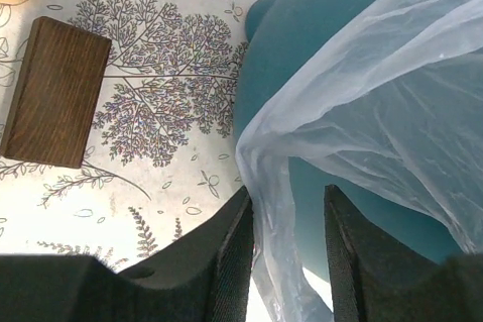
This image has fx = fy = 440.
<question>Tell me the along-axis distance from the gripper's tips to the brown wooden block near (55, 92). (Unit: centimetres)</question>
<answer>4.7 cm forward.</answer>
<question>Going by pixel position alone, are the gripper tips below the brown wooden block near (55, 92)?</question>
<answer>Yes.</answer>
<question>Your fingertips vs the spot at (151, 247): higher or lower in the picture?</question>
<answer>Higher.</answer>
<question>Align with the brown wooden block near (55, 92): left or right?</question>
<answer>Left!</answer>
